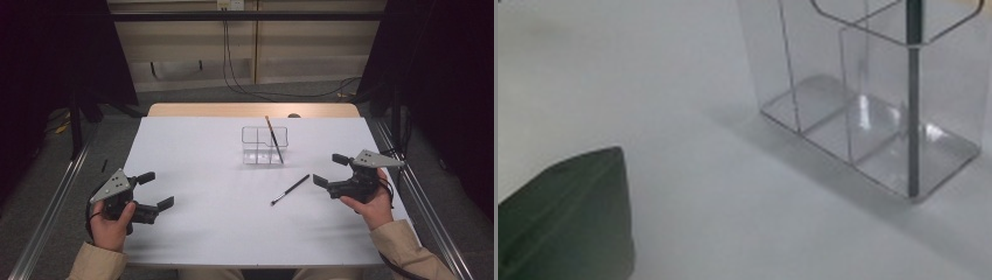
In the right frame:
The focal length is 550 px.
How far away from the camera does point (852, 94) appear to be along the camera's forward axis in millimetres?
248

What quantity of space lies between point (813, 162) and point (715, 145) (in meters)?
0.061

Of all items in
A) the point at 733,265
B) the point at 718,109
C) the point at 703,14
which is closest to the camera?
the point at 733,265

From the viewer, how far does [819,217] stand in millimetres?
259

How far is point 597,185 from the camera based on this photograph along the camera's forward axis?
7.8cm

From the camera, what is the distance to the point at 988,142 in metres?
0.277

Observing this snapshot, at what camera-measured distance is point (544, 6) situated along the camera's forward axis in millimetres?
541

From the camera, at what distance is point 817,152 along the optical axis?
11.73 inches

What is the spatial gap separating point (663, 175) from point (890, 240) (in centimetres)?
13.0

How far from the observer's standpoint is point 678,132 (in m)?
0.336

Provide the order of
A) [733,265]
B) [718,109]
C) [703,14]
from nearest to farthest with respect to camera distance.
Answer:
[733,265]
[718,109]
[703,14]

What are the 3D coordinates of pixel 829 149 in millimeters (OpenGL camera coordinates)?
(46, -5, -291)

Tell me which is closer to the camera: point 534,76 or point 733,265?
point 733,265

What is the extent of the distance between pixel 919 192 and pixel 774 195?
0.073 m

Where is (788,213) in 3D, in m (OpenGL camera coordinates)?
(0.022, -0.035, -0.265)

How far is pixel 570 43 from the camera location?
0.464 m

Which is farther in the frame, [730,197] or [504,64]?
[504,64]

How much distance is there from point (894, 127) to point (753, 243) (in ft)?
0.274

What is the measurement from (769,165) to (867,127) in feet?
0.217

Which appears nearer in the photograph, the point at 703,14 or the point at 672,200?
the point at 672,200

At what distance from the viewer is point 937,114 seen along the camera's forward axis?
230mm

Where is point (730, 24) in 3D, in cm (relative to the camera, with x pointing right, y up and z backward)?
(-1.0, 9.4, -44.7)

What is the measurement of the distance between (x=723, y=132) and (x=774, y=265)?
0.354ft
